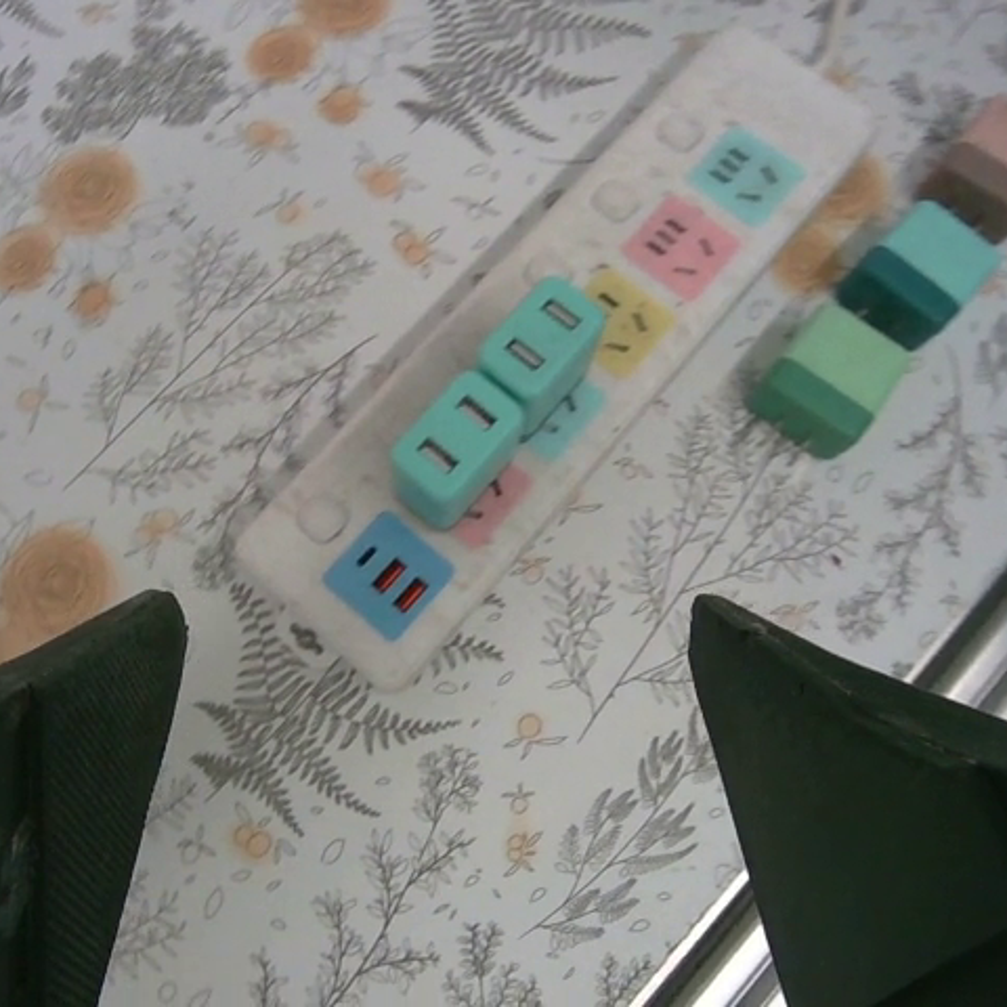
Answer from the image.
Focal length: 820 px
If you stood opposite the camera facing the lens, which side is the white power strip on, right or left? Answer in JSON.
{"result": "left"}
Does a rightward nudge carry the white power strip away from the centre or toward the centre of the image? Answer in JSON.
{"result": "away from the centre"}
